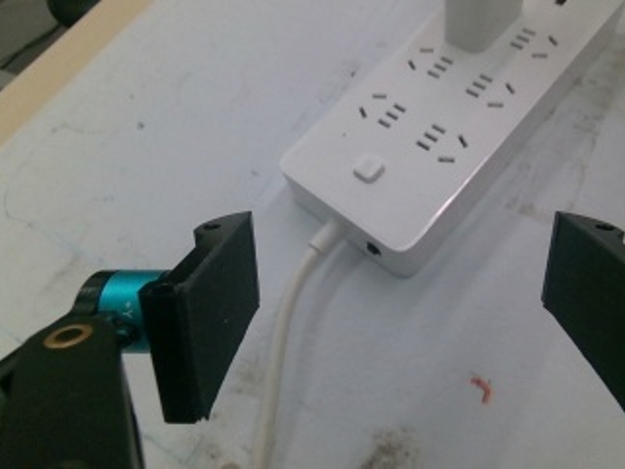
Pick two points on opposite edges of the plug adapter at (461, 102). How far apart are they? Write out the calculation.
Physical size ≈ 9.0 cm
Opposite edges: (398, 49), (518, 150)
Size in pixels = √((518 - 398)² + (150 - 49)²) = 157 px
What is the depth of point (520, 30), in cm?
24.0
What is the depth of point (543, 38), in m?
0.234
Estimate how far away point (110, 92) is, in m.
0.312
